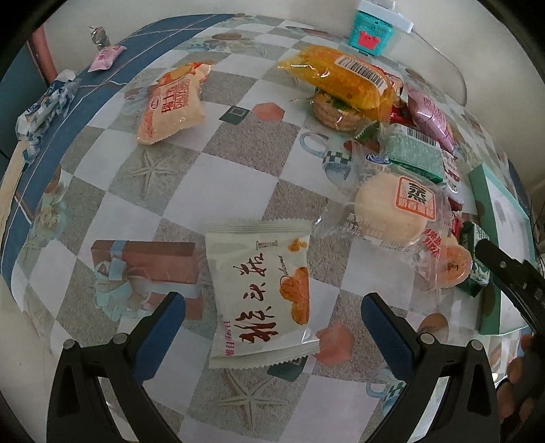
<question>Before I pick it up, is the white snack packet wider than 0.03 m?</question>
<answer>Yep.</answer>
<question>Need depth of the desk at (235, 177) from the camera.</question>
<answer>0.146 m.</answer>
<question>Can you estimate how far the white snack packet at (262, 293) is from the desk?</question>
<answer>0.085 m.</answer>
